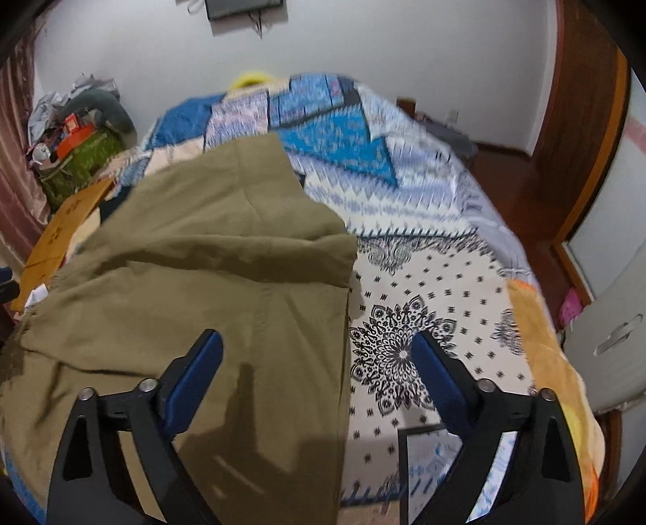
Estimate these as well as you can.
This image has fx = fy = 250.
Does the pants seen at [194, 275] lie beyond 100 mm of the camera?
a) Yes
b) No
a)
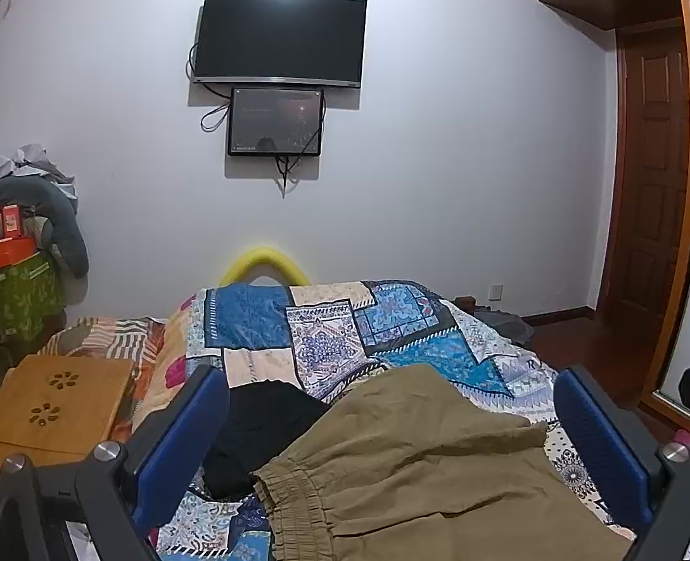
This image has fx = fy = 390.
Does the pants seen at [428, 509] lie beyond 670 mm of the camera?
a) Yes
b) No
b)
